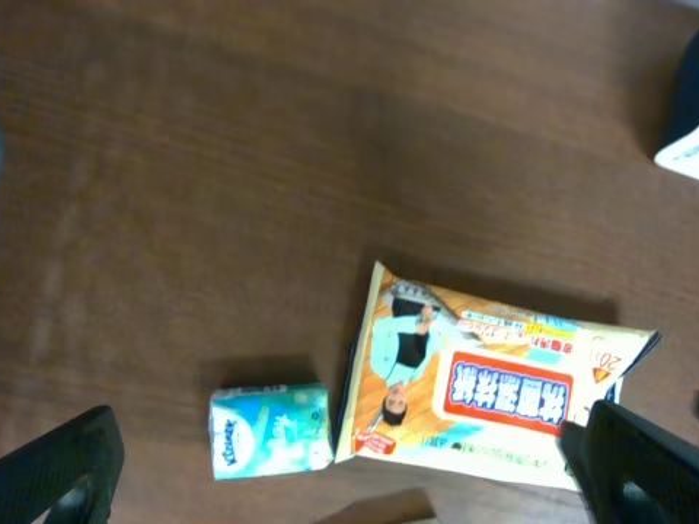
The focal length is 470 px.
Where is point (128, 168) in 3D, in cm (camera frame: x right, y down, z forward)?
(-14.9, -6.4, 32.1)

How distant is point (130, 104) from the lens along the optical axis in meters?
0.323

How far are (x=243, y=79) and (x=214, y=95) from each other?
23 mm

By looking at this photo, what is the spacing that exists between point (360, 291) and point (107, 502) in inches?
9.97

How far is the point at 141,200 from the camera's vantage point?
1.053 ft

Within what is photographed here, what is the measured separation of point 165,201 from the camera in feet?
1.059

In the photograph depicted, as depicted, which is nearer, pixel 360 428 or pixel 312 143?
pixel 360 428

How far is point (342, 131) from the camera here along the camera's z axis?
1.122 feet

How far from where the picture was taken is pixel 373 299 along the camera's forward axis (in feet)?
1.070

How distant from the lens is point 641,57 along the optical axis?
0.378m

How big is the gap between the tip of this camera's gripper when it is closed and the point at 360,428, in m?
0.228

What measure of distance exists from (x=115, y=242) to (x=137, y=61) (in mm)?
125

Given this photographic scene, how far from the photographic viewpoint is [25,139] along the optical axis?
0.313 meters

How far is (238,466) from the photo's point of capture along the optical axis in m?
0.294

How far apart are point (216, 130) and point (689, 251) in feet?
1.245

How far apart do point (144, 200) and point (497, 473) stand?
0.989ft

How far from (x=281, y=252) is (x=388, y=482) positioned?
17.9cm

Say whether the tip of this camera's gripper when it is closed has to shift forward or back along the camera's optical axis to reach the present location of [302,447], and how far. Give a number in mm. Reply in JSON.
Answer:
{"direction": "forward", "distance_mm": 205}

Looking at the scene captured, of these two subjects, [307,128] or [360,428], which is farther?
[307,128]

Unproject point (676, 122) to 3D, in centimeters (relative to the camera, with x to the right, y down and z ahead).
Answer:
(25.2, -10.7, 35.7)

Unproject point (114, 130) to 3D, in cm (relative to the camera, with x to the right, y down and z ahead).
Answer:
(-15.9, -8.9, 32.1)

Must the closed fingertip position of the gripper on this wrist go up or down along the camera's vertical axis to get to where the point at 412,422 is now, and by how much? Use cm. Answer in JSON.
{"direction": "down", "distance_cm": 7.2}

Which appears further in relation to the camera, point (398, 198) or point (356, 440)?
point (398, 198)

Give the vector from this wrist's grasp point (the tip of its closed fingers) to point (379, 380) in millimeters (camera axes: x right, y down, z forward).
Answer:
(19, 45, 218)

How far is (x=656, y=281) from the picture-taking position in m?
0.369
